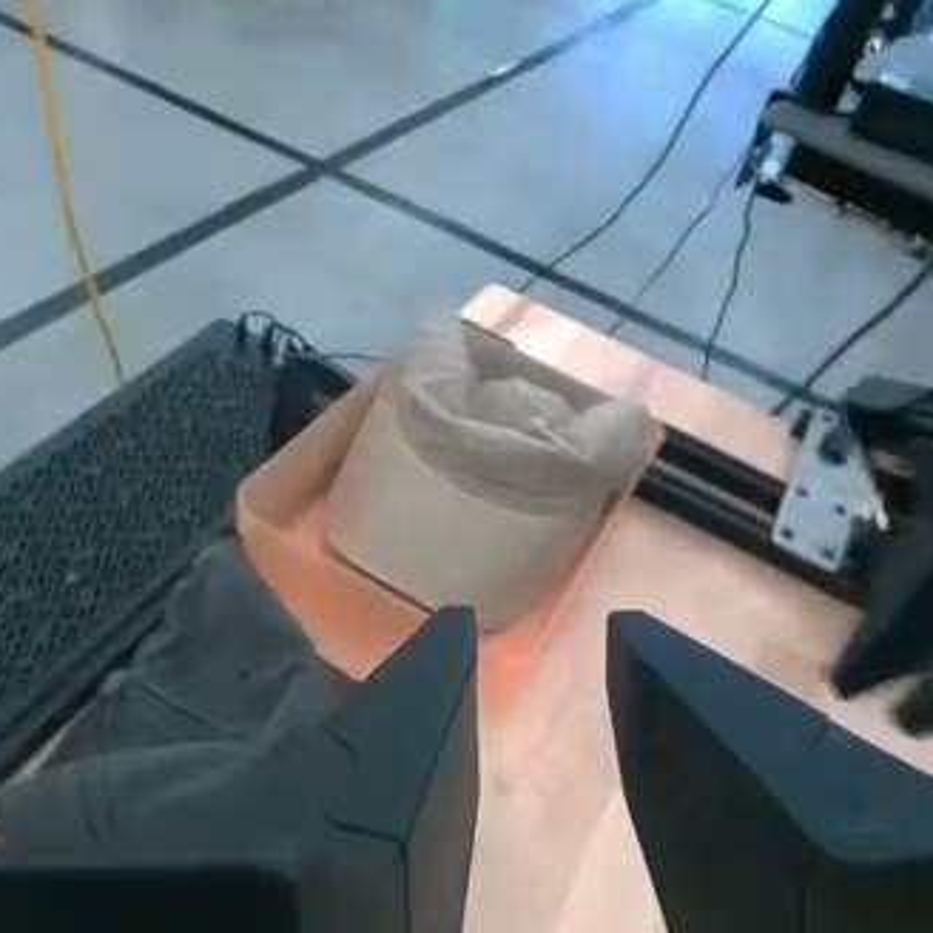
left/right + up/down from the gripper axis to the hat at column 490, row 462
1.5 centimeters to the right; 12.4 centimeters down
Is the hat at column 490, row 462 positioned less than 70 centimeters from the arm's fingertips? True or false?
True
